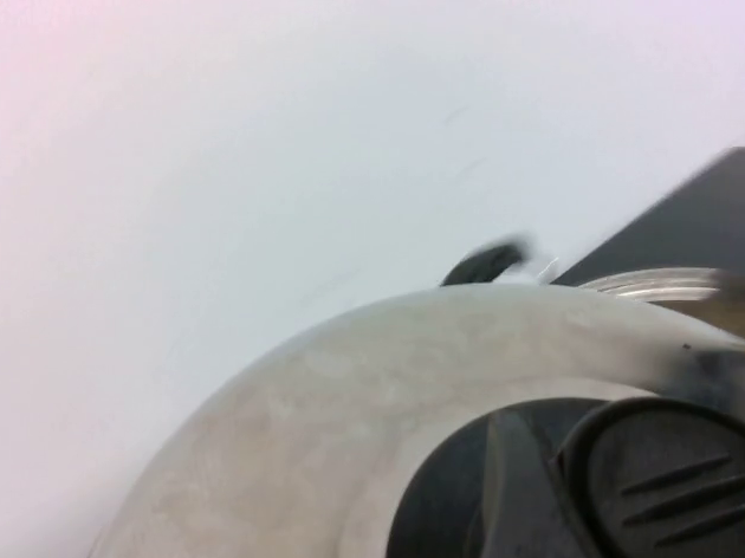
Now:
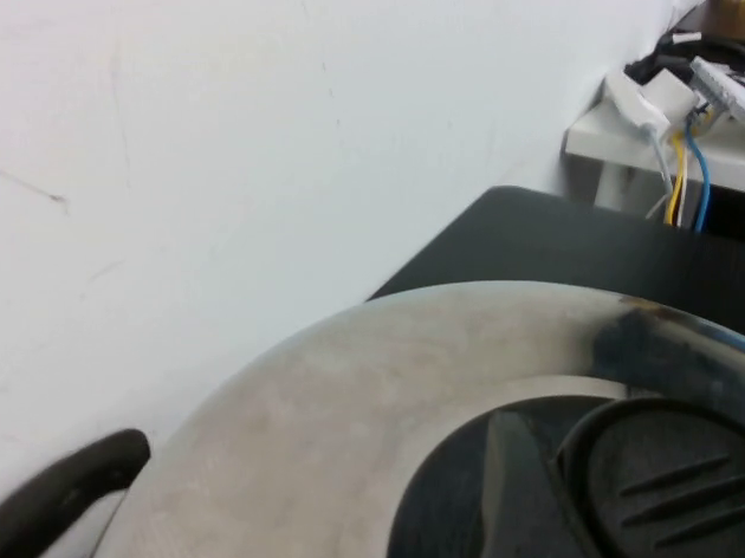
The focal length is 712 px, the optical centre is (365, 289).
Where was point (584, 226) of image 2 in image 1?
out of view
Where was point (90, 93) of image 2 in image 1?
[444, 70]
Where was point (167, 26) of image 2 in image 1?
[485, 23]
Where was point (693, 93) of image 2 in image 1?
out of view
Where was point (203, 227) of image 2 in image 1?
[496, 162]
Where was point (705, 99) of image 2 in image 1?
out of view
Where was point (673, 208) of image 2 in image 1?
out of view
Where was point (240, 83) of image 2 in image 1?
[523, 58]
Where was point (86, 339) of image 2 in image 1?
[430, 233]
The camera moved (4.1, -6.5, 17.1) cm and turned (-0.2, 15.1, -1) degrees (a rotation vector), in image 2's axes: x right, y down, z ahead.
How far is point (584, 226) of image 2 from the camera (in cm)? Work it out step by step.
Same point in image 1: out of view, so can't triangulate
Depth ~ 67.2 cm
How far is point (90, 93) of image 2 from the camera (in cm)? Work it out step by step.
Same point in image 1: (444, 70)
Lens distortion: small
Without the rotation = (444, 70) rotated by (0.2, -15.1, 1) degrees = (259, 66)
Disparity in x = 259 - 90 = 169 px
Pixels from centre = 259 - 365 = -106 px
Depth = (focal length * move right - pixels from centre * move ahead) / disparity = (712 * 4.1 - (-106) * 17.1) / 169 = (2919.2 - (-1812.6)) / 169 = 4731.8 / 169 = 28.0 cm
